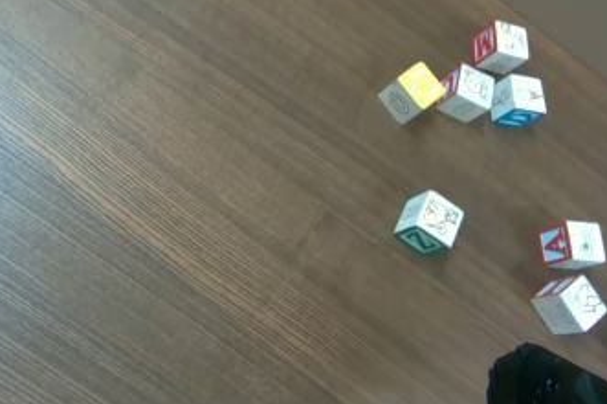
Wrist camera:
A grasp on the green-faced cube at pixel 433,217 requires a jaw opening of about 1.5 inches.
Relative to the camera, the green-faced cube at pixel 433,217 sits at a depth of 16.0 inches.
